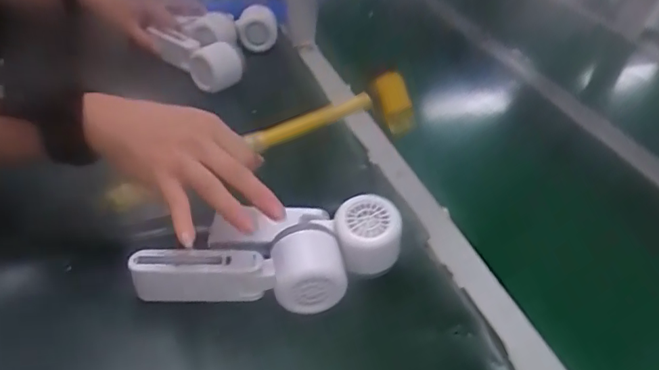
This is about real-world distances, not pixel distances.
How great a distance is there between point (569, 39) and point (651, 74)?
195mm

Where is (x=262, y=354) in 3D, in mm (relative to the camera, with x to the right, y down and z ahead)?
(-51, 129, 411)

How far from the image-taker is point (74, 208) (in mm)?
443

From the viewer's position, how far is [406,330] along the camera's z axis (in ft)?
1.41

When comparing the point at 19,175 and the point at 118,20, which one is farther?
the point at 118,20

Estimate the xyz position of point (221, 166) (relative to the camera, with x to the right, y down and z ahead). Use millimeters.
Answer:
(-79, -14, 394)

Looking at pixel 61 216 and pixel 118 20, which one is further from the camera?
pixel 118 20

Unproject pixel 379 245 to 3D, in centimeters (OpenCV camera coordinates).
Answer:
(4.1, 5.0, 44.1)

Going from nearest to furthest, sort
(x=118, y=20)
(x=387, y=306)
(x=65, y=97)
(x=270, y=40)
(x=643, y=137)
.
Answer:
(x=65, y=97), (x=387, y=306), (x=118, y=20), (x=270, y=40), (x=643, y=137)

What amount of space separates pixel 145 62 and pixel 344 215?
0.41 metres

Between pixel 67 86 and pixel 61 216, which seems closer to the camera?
pixel 67 86

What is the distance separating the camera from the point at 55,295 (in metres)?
0.42

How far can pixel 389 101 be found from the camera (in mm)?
433

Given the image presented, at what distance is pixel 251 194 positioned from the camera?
1.306 feet

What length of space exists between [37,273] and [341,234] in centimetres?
24.9

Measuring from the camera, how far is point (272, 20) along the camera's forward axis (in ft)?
2.33

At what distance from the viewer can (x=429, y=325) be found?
0.43 metres

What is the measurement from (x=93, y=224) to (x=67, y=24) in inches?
10.40

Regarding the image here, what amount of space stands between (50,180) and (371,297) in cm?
27.2

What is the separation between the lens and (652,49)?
1112 millimetres

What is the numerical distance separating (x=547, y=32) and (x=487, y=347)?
109.2 cm

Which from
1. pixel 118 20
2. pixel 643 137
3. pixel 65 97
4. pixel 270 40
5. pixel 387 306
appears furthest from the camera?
pixel 643 137

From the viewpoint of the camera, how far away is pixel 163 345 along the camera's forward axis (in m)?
0.41
